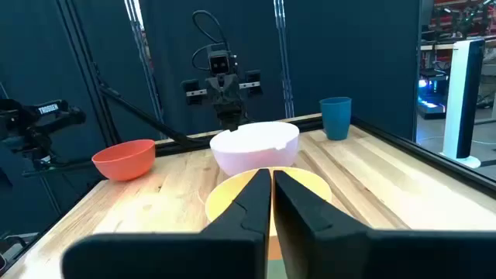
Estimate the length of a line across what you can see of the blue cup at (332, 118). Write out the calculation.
Physical size ≈ 7.0 cm
Edge pixels: (322, 118), (350, 118)
Apparent size = 350 - 322 = 28 px
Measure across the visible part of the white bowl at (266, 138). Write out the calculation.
Physical size ≈ 16.1 cm
Edge pixels: (213, 154), (297, 140)
Apparent size = √((297 - 213)² + (154 - 140)²) = 85 px
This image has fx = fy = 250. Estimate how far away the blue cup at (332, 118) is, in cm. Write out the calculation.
Distance = focal length · physical size / apparent size = 250 · 7.0 / 28 = 62.5 cm
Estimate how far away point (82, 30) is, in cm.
66.5
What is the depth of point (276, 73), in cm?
163.3
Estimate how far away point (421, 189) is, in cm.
40.4
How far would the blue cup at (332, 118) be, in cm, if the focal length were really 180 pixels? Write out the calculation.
Distance = focal length · physical size / apparent size = 180 · 7.0 / 28 = 45.0 cm
